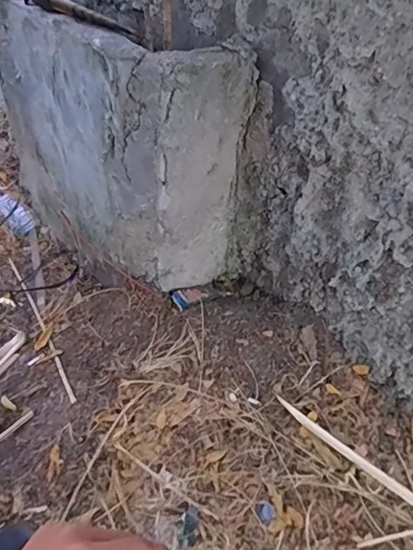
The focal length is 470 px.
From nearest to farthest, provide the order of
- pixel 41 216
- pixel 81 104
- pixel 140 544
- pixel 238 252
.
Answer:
pixel 140 544 < pixel 81 104 < pixel 238 252 < pixel 41 216

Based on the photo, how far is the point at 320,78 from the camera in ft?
2.60

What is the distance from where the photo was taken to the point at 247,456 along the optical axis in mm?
884

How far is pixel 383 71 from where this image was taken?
27.56 inches

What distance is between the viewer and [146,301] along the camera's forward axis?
3.520 feet

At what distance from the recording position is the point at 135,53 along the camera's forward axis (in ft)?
2.65

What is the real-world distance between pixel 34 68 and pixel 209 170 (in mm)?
489

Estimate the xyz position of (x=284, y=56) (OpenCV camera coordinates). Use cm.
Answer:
(14.5, -40.8, 83.7)

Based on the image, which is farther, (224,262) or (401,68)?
(224,262)

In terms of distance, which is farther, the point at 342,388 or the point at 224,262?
the point at 224,262

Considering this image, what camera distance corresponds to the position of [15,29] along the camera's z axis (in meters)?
1.07

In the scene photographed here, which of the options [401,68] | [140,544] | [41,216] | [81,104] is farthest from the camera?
[41,216]

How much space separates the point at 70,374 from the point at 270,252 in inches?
19.72

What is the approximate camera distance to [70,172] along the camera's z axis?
3.696ft

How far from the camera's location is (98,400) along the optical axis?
0.96 m

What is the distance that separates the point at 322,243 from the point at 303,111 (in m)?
0.26

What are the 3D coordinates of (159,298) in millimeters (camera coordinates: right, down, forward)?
(-106, 48, 1078)

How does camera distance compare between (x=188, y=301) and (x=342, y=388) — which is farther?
(x=188, y=301)

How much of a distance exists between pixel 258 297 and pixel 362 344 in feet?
0.85

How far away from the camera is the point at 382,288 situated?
2.903 feet

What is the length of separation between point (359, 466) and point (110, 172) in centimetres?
71.8

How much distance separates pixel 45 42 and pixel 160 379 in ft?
2.43

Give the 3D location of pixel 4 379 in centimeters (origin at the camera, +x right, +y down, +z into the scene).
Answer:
(-41.2, 20.9, 99.9)
